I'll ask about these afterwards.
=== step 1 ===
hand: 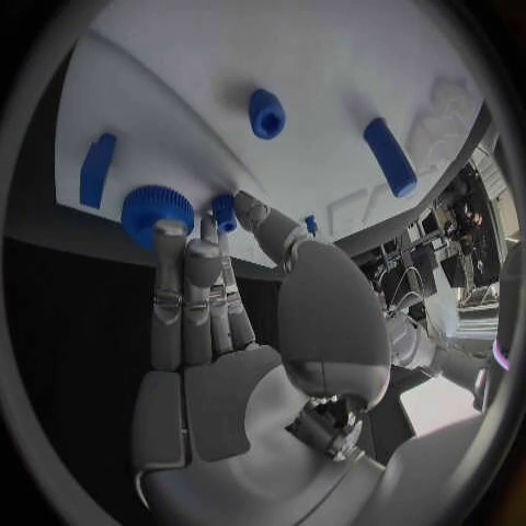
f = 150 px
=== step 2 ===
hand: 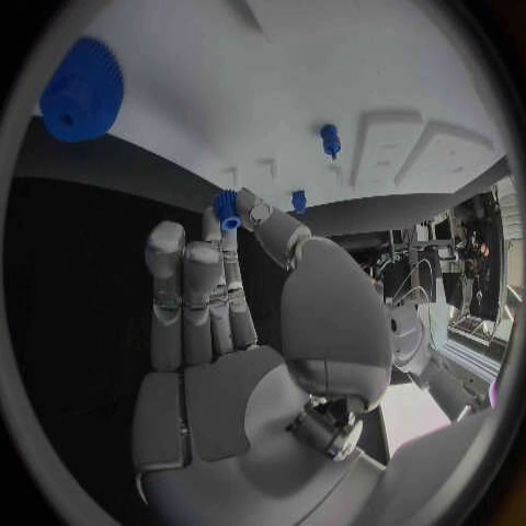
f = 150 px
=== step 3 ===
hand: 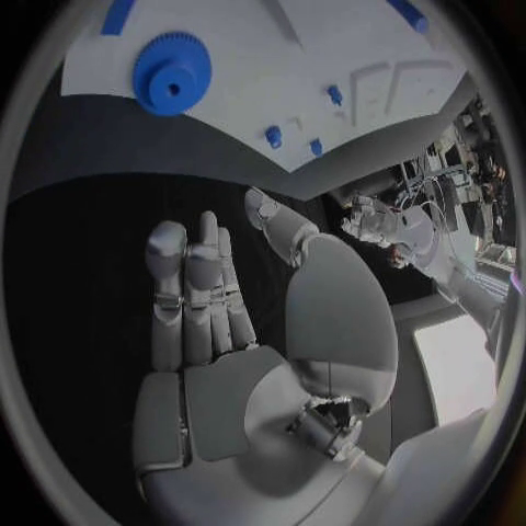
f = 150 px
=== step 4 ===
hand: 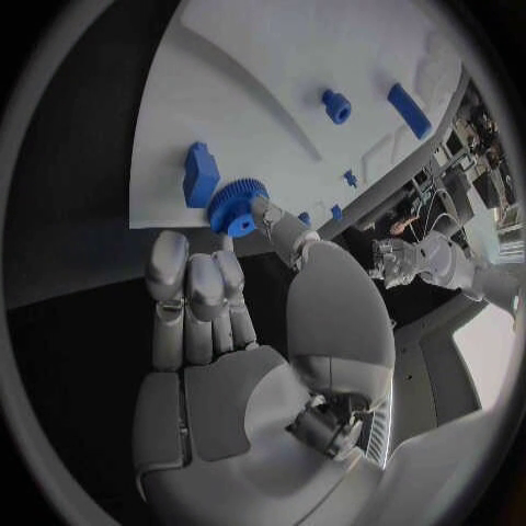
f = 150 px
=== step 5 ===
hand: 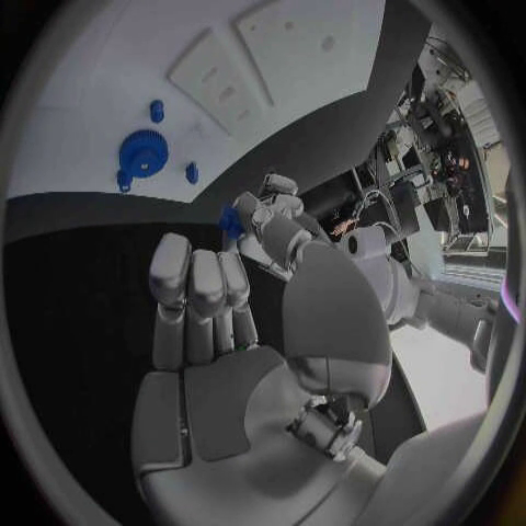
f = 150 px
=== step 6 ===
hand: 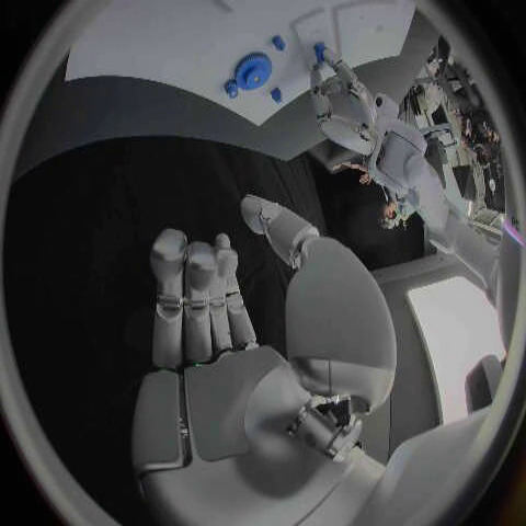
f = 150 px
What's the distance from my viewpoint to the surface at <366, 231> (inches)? 96.4
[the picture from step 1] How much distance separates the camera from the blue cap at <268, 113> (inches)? 1.7
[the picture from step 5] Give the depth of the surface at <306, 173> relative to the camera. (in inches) 16.8
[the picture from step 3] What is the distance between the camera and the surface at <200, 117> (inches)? 4.9
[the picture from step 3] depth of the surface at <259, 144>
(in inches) 8.1
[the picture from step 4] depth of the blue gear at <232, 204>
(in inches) 4.8
